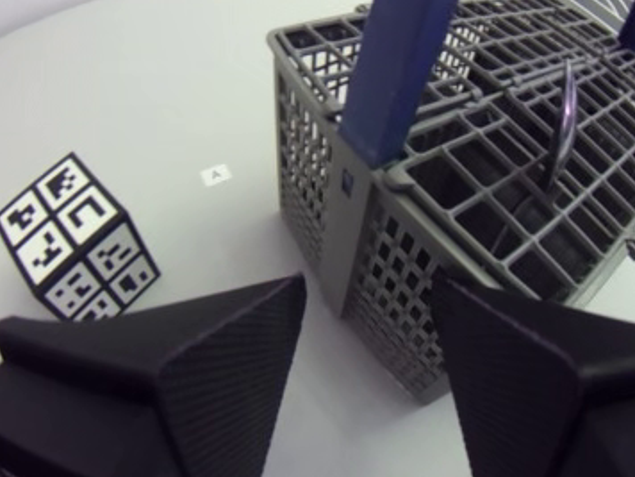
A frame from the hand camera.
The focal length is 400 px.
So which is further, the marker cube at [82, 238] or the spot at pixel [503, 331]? the marker cube at [82, 238]
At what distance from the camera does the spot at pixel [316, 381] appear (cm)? ~19.3 cm
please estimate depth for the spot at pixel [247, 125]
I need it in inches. ~11.3 in
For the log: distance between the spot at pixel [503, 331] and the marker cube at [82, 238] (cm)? ~16.6 cm
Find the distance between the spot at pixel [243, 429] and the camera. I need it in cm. ~7.6 cm
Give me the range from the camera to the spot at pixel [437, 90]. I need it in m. ~0.138 m
